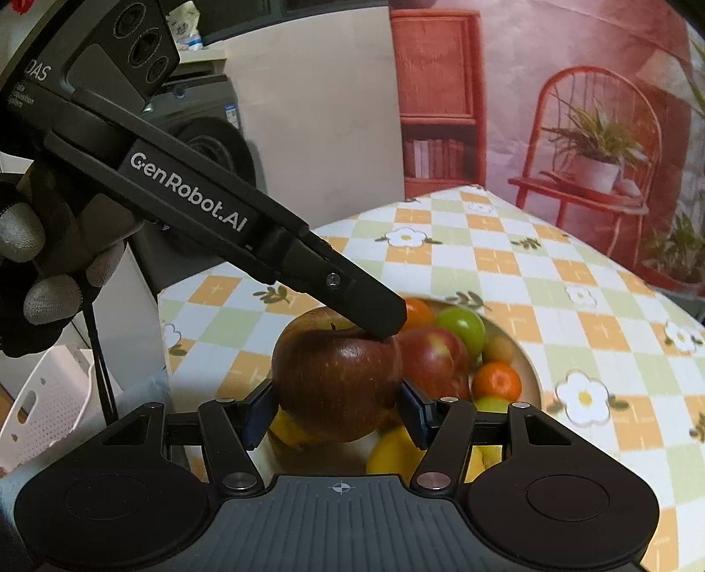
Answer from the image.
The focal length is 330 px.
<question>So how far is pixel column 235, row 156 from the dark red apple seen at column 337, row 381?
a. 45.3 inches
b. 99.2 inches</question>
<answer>a</answer>
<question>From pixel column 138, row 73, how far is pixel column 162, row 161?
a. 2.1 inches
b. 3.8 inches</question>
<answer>b</answer>
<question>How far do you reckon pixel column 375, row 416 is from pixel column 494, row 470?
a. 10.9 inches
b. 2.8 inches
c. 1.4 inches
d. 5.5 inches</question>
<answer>b</answer>
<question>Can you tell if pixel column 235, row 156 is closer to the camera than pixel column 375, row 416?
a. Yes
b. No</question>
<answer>b</answer>
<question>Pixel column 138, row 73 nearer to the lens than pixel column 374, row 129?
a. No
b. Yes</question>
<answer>b</answer>
